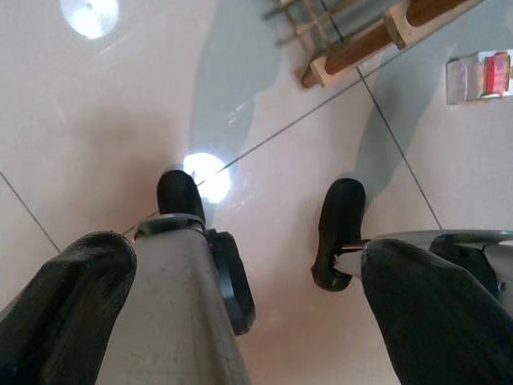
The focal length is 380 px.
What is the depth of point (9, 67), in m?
0.571
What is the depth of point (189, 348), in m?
0.118
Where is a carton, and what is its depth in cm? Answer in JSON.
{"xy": [479, 78], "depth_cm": 58.4}
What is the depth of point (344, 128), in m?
0.640
